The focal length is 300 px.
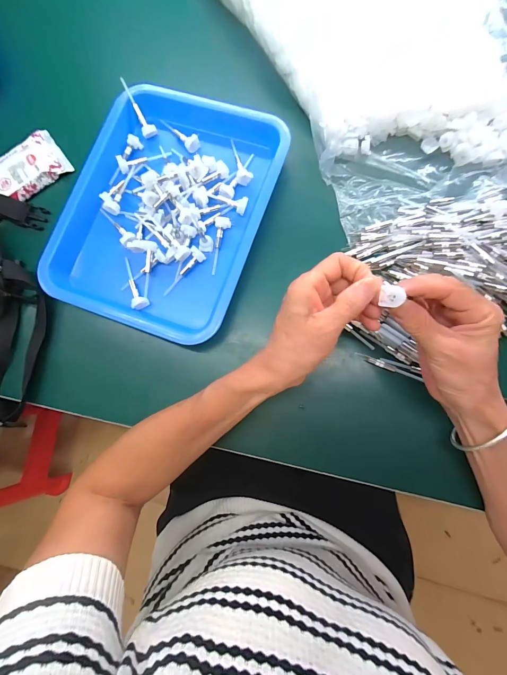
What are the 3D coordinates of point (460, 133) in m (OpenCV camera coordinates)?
(0.233, -0.230, 0.340)

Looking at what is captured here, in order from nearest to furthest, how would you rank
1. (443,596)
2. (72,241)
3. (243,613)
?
(243,613) → (72,241) → (443,596)

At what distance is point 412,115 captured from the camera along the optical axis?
0.349 meters

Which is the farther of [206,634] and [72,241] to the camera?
[72,241]

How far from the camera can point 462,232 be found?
0.325 meters

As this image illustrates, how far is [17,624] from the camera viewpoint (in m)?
0.182

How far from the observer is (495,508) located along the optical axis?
0.273 meters

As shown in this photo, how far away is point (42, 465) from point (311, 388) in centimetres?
98.3

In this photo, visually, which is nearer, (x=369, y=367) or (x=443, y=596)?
(x=369, y=367)

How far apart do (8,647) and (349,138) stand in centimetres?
51.8

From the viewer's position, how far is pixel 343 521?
0.410 metres

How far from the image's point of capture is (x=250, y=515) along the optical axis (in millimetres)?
397

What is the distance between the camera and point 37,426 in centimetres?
92.2

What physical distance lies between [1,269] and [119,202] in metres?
0.157

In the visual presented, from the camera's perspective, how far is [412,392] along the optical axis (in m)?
0.313

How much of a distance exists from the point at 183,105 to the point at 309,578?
541 mm

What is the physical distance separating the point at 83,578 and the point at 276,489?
0.897 feet

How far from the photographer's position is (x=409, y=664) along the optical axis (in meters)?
0.222

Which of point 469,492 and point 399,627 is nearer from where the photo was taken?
point 399,627

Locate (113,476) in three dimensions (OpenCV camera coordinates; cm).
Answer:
(-12.6, 12.5, 27.3)

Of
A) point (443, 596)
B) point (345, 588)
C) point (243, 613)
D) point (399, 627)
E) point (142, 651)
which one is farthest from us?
point (443, 596)

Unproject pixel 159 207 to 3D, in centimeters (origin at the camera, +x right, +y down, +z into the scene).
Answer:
(-11.0, -15.3, 35.7)

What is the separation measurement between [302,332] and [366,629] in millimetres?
239
